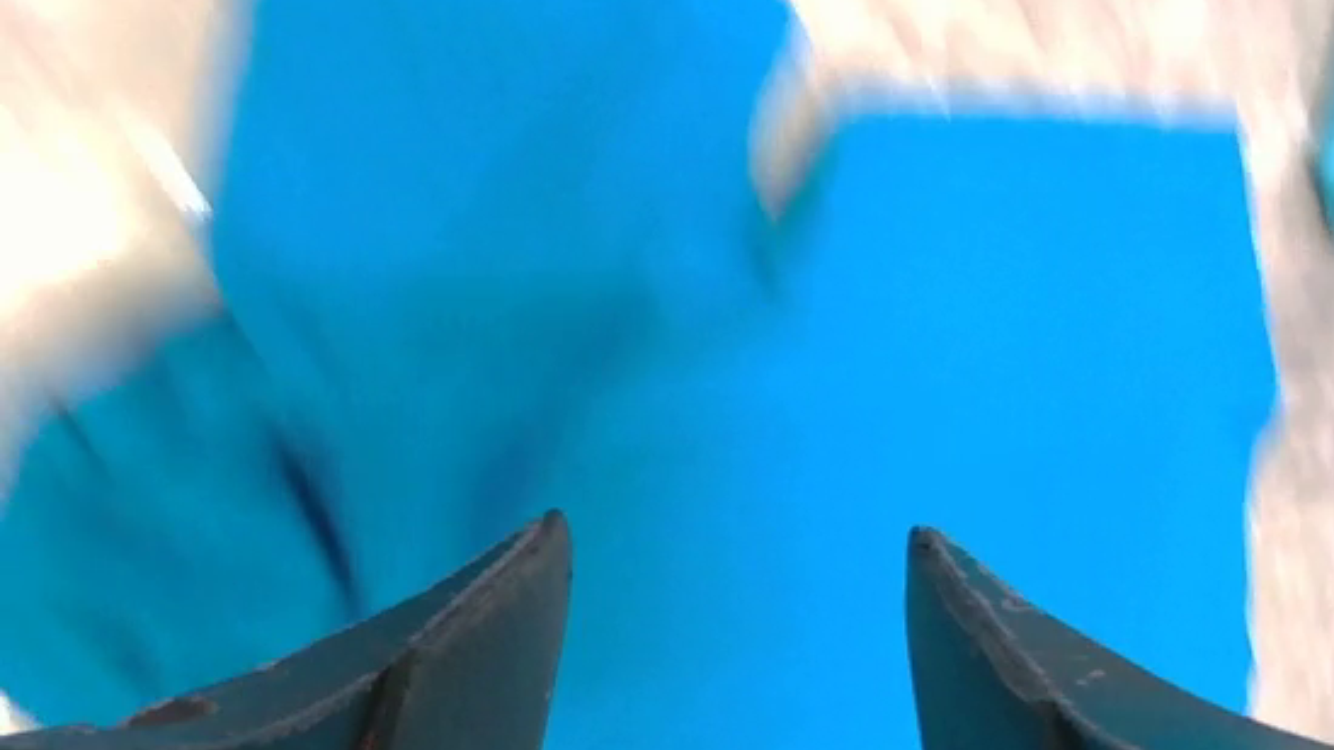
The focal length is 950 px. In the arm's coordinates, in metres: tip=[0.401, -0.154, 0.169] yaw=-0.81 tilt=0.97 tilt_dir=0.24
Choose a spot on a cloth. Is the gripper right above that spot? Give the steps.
Cloth: pixel (515, 290)
Where the gripper would land: (456, 456)
Offset right in the picture: about 0.018 m
Offset up in the picture: about 0.046 m
Picture right, in the arm's axes = (cos(yaw), sin(yaw)) = (cos(-0.81), sin(-0.81)) = (0.689, -0.724)
Picture up, in the arm's axes = (-sin(yaw), cos(yaw)) = (0.724, 0.689)
Move = offset right * picture right + offset up * picture up = 0.018 * (0.689, -0.724) + 0.046 * (0.724, 0.689) = (0.046, 0.019) m
Goal = tip + move = (0.401, -0.154) + (0.046, 0.019) = (0.447, -0.135) m
Distance to move = sqrt(0.046^2 + 0.019^2) = 0.050 m
Lined up (within 0.02 m)? 0.050 >= 0.02, so no
